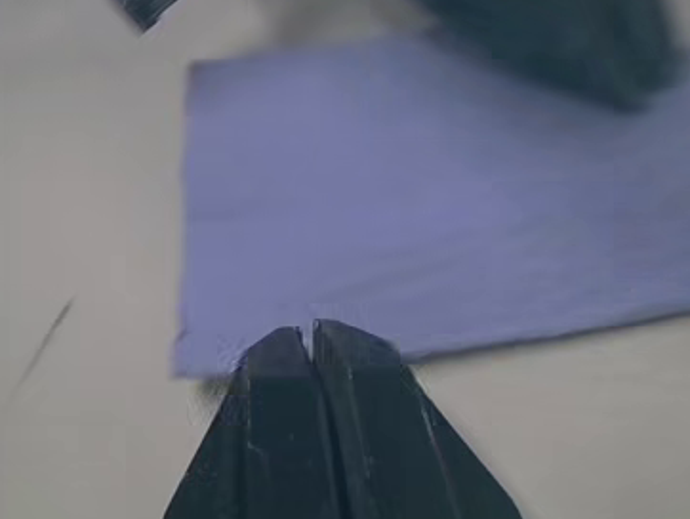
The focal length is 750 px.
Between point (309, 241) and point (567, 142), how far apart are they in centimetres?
4.7

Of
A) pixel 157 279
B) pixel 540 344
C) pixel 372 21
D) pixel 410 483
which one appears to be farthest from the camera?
pixel 372 21

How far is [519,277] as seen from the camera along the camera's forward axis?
12.0 centimetres

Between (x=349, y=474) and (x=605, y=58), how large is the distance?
0.301 feet

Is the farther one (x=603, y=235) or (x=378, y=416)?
(x=603, y=235)

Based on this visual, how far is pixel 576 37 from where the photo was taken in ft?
0.418

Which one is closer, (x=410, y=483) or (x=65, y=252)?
(x=410, y=483)

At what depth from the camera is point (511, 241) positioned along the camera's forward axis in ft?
0.407

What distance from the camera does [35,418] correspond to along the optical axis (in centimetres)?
12.8

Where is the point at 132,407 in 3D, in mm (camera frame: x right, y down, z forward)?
(-36, 25, 124)

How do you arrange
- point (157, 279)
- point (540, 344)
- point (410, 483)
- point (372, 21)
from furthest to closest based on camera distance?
point (372, 21), point (157, 279), point (540, 344), point (410, 483)

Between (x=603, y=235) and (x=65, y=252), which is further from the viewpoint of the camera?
(x=65, y=252)

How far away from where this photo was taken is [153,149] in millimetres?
160

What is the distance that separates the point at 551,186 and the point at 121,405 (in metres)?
0.082

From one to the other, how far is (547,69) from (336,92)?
4.2 centimetres

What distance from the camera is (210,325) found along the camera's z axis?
0.421 ft

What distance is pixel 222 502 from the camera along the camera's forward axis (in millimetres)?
64

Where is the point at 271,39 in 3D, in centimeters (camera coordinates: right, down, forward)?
(-1.7, -5.1, 17.1)

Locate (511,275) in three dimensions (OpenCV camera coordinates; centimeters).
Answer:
(2.6, 0.3, 12.1)

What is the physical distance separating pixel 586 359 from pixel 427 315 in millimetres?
23

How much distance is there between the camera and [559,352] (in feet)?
0.373

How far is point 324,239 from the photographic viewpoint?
0.428 ft
